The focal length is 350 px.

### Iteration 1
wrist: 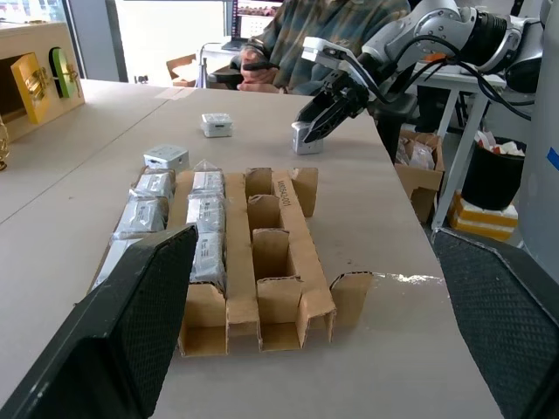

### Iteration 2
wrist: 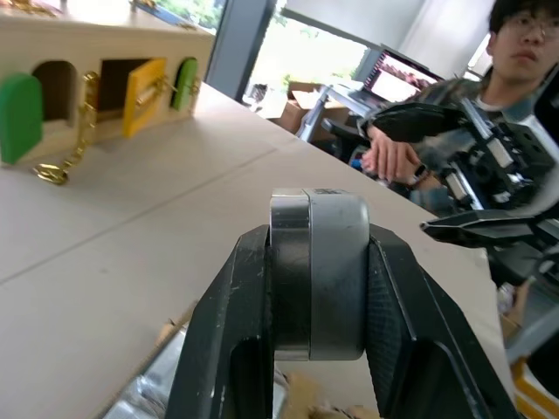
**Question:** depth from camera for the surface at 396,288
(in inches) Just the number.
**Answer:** 2.5

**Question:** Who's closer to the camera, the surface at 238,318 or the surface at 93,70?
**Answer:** surface at 238,318

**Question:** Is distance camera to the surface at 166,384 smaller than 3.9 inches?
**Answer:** no

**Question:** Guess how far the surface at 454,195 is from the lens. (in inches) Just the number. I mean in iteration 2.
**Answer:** 8.2

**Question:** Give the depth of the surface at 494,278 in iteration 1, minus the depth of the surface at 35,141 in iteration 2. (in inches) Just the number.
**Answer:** -9.4

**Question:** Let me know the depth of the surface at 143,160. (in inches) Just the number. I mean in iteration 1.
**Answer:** 17.5

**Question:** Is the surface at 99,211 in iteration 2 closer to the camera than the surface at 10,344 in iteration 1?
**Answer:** no

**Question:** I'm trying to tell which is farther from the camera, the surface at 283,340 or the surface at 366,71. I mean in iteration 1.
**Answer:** surface at 366,71

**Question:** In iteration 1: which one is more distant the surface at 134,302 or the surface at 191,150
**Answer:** surface at 191,150

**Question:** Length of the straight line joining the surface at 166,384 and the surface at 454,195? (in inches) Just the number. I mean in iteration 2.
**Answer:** 7.5

